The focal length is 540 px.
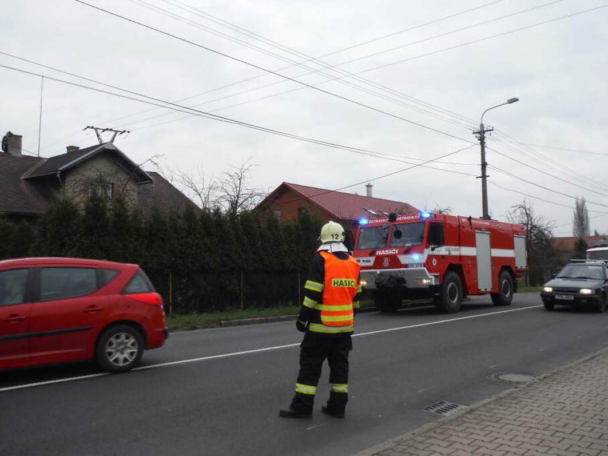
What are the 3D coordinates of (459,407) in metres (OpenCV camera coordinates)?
(1.73, 1.99, 5.97)

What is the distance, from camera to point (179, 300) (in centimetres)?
1698

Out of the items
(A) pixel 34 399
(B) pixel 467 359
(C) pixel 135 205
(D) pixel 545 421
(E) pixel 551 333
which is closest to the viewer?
(D) pixel 545 421

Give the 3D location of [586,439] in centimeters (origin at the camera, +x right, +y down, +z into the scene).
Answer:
(244, 183, 462)

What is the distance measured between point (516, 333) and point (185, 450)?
8980mm

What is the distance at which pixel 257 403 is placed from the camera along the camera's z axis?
6037 millimetres

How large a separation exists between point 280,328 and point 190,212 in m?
6.33

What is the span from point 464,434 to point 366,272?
36.4 feet

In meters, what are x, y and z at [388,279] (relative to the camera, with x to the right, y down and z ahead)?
(2.40, 1.46, 15.29)

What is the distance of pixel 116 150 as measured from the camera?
26985mm

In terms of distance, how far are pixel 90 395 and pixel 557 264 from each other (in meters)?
38.9

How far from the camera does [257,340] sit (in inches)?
422

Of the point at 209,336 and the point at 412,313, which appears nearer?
the point at 209,336

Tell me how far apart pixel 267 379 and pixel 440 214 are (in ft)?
32.7

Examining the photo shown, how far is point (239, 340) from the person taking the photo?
10.8 meters

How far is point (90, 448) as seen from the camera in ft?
15.1

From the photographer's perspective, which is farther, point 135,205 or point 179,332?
point 135,205

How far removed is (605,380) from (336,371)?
3861 mm

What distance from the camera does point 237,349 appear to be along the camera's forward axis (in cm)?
955

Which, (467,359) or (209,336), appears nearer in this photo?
(467,359)

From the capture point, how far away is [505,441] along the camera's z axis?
180 inches

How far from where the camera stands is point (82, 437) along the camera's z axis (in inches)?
193

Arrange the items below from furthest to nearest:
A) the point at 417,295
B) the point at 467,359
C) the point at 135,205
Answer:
the point at 135,205 → the point at 417,295 → the point at 467,359
